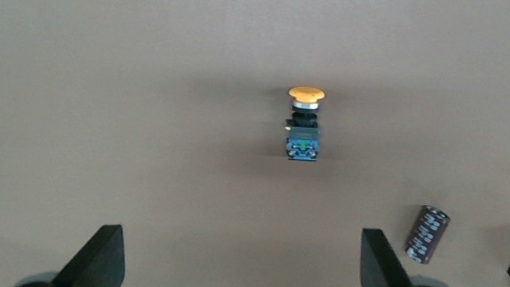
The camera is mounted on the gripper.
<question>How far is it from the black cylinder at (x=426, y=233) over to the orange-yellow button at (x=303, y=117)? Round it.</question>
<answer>about 20 cm</answer>
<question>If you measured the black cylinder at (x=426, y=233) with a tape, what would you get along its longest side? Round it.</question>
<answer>about 7 cm</answer>
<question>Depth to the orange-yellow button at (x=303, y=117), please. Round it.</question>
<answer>about 45 cm</answer>
